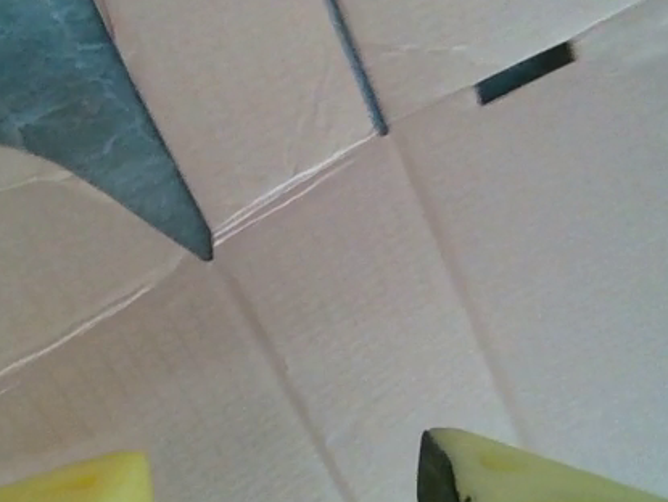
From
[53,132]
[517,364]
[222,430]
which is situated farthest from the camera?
[517,364]

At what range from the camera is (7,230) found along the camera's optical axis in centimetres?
9.4

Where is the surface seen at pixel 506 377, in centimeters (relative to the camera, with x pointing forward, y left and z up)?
(14.8, -3.8, -2.8)

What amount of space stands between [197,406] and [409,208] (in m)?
0.055

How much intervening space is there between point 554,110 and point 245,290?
0.075m

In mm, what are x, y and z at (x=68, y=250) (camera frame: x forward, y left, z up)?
(99, 43, 0)

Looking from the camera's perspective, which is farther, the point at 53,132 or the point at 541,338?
the point at 541,338

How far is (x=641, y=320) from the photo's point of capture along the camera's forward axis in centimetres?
16.4

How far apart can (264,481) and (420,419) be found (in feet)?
0.119

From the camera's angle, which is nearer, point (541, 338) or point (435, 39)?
point (435, 39)

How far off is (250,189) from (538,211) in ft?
0.217

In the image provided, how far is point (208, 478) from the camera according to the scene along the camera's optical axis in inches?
4.73

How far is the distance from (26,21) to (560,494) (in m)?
0.094

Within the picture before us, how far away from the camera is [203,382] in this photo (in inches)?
4.52

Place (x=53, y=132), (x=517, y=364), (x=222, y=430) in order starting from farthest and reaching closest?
(x=517, y=364), (x=222, y=430), (x=53, y=132)

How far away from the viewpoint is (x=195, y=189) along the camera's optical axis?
0.106 meters

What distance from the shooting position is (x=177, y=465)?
4.60 inches

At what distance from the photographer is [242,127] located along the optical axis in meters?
0.107

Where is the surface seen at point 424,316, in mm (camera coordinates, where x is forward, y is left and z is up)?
(133, -18, -13)

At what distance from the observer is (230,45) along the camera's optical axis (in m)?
0.103

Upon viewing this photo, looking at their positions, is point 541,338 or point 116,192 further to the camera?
point 541,338

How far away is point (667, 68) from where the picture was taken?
0.148m

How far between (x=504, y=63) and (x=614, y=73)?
0.098 feet
